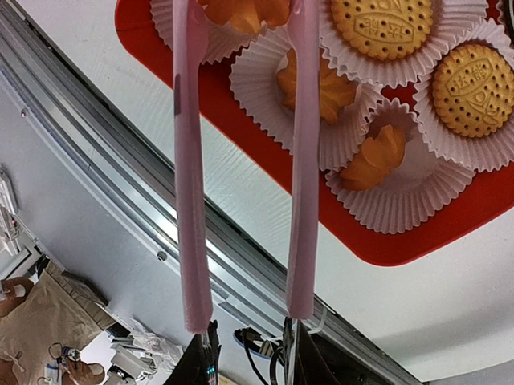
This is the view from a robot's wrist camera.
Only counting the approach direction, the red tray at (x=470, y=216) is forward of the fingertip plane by 2.1 cm.
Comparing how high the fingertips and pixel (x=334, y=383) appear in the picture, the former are higher.
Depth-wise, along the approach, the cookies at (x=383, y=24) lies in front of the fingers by 5.9 cm.
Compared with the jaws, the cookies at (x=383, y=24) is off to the right.
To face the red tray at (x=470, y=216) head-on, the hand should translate 10.0 cm to the right and 3.5 cm up.
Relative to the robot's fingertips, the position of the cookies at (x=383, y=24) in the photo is higher.
